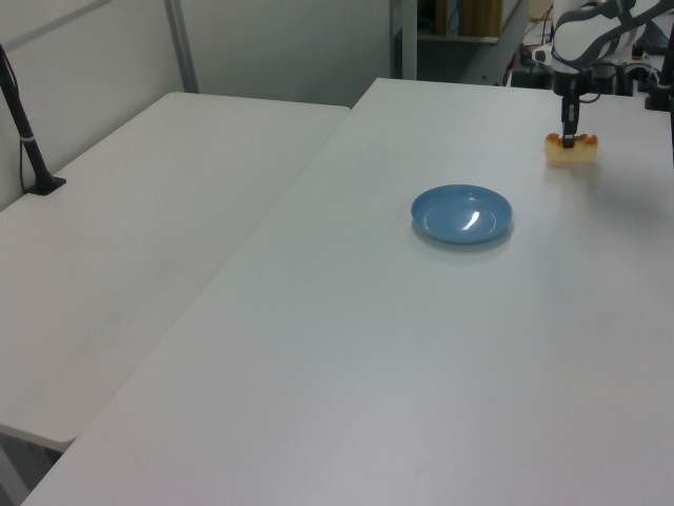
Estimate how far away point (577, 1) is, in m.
1.196
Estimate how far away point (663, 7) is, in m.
0.998
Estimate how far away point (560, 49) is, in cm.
115.2
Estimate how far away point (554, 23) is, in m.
1.251
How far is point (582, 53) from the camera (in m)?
1.127
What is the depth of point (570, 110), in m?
1.323
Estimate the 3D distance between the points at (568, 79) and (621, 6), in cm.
25.5
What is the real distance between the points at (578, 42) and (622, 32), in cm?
7.7
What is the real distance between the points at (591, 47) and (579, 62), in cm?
3.8
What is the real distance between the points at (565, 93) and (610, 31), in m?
0.242
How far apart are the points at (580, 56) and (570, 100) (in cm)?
19.2
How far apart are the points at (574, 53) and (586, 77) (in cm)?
17.5
